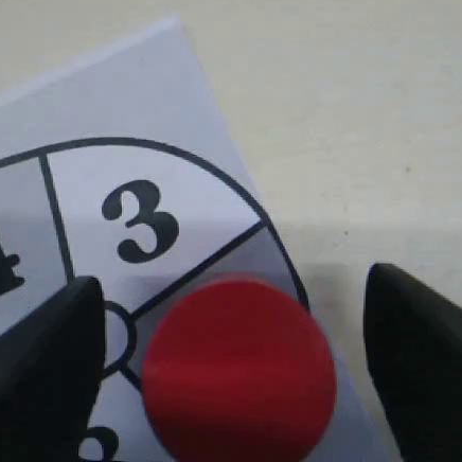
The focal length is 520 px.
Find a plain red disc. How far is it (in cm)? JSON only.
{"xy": [238, 379], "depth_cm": 9.0}
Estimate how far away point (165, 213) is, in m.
0.149
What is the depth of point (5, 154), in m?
0.152
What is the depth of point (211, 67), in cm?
15.4
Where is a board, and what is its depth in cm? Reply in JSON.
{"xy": [102, 170], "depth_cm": 15.1}
